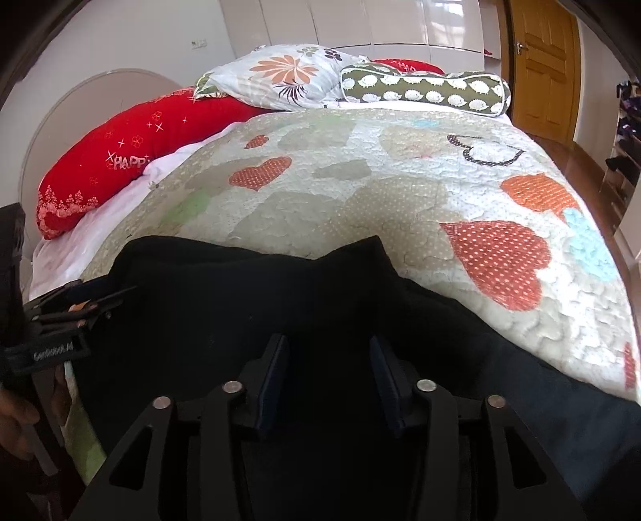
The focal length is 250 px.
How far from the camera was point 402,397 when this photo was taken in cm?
7.2

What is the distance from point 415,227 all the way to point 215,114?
679 mm

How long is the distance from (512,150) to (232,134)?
0.559 meters

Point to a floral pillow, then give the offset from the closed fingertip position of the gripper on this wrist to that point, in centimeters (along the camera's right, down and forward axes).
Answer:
[280, 76], offset (-12.4, -55.6, 34.7)

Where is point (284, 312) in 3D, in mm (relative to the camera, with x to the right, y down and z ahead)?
(-24, 20, 136)

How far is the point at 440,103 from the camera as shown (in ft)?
1.328

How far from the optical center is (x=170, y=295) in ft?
0.489

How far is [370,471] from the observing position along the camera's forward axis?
85 mm

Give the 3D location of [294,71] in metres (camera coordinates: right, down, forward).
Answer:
(-0.088, -0.550, 0.491)

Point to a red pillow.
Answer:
(119, 160)

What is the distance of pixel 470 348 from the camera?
4.02 inches

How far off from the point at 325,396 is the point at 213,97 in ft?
2.535

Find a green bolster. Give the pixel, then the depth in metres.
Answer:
(424, 90), 0.397 metres

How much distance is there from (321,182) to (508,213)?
0.190 meters

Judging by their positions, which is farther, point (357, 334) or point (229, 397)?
point (357, 334)

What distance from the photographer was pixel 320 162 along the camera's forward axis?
11.36 inches

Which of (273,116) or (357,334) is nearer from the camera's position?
(357,334)

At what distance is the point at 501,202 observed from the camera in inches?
6.92

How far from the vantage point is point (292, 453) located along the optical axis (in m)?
0.095

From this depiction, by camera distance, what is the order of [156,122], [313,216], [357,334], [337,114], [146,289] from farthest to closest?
[156,122] → [337,114] → [313,216] → [146,289] → [357,334]
